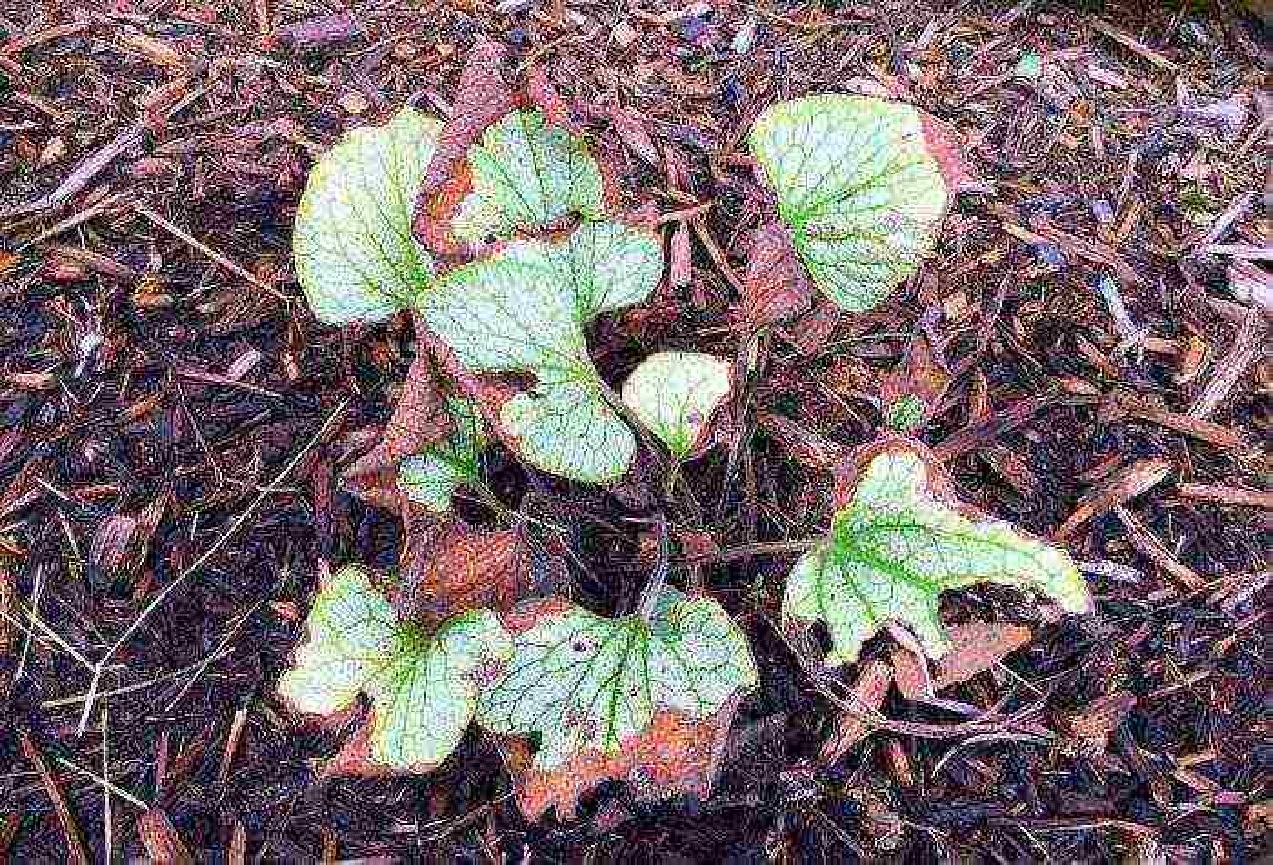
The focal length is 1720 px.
<question>What would a ruler say the wood chip near x=1117, y=491 is, lengthwise? Give it in cm.</question>
<answer>6.2 centimeters</answer>
<question>Can u tell how long the twig near x=199, y=564 is
Give it in cm.</question>
<answer>18.0 centimeters</answer>
<question>To pick up the green leaf near x=913, y=558, how wide is it across? Give it in cm.</question>
<answer>10.0 centimeters</answer>
